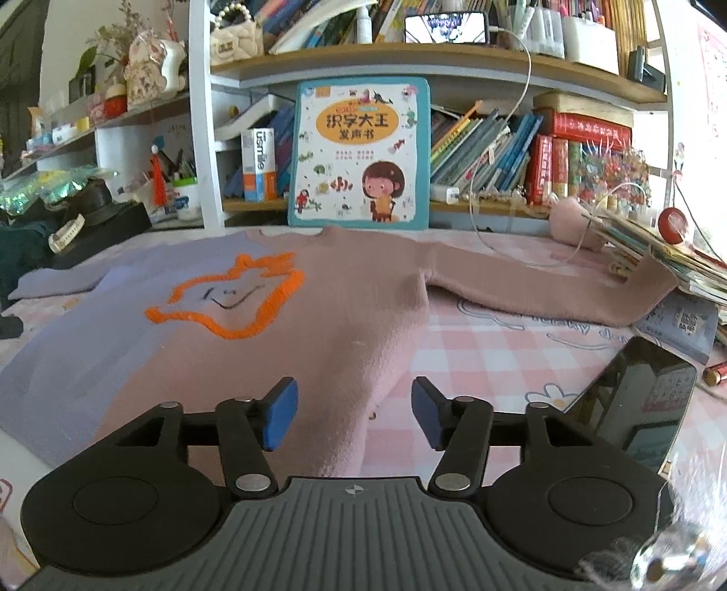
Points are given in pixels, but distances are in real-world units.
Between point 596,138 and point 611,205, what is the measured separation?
13.6cm

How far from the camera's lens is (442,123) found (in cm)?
54.9

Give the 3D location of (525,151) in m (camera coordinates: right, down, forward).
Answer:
(0.329, -0.287, 0.535)

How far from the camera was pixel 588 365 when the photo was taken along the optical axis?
206 millimetres

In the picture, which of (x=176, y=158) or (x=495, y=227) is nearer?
(x=495, y=227)

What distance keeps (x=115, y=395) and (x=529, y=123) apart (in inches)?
28.26

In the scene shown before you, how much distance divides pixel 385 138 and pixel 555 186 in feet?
1.115

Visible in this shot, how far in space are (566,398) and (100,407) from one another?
293mm

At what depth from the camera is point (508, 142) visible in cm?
53.6

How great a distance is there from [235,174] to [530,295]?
1.974 ft

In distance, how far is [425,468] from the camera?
14.9 cm

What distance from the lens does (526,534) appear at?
0.128 feet

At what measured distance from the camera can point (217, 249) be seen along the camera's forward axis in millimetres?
435

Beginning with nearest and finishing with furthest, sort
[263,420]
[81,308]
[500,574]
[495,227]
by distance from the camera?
[500,574], [263,420], [81,308], [495,227]

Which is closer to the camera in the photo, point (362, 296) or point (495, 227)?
point (362, 296)

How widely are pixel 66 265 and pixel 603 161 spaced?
1.032m

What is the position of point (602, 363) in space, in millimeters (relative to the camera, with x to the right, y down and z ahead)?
(192, 46, 205)

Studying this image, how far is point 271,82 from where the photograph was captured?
23.58 inches

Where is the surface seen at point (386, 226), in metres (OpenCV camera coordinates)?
(0.058, -0.126, 0.547)

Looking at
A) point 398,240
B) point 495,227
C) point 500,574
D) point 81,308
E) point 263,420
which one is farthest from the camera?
point 495,227

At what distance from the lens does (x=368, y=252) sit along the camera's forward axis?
402mm

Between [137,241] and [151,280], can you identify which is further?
[137,241]

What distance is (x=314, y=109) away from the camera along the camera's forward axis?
0.539 m
